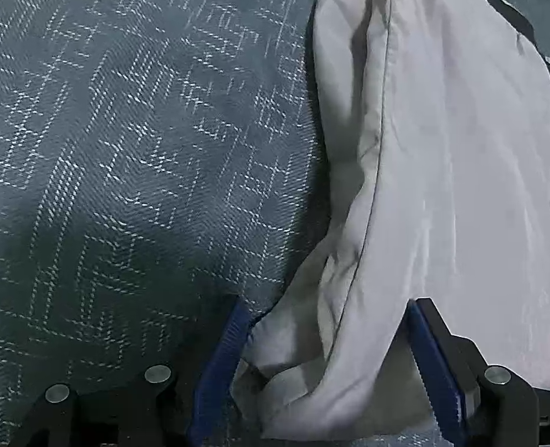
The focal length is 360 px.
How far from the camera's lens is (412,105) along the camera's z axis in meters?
0.127

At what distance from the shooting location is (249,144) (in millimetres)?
142

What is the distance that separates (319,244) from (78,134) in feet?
0.321

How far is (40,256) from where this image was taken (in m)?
0.099

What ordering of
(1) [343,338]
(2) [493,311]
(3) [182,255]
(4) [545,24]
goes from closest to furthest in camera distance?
(1) [343,338] < (3) [182,255] < (2) [493,311] < (4) [545,24]

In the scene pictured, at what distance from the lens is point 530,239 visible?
0.172 m

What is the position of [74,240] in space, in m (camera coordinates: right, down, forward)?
(-0.065, 0.006, 0.105)

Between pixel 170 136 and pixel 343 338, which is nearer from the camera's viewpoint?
pixel 343 338

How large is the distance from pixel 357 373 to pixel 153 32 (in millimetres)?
146

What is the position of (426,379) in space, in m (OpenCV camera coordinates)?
(0.042, 0.046, 0.092)

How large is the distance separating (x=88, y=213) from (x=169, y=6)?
3.59 inches

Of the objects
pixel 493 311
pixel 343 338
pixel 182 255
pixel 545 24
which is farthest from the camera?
pixel 545 24

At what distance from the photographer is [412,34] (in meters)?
0.132

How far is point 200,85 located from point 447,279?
12.7 cm

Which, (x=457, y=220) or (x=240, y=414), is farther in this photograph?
(x=457, y=220)

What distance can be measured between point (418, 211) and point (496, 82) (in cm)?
11.8

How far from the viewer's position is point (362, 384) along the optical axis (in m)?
0.107

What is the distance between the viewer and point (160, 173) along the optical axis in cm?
12.3

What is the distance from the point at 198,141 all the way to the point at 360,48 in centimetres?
8.3

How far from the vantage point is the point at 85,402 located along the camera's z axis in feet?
0.244

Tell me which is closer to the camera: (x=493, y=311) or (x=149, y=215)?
(x=149, y=215)

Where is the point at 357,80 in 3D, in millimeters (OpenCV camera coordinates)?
(34, -61, 142)

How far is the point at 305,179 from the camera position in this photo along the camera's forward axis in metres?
0.151
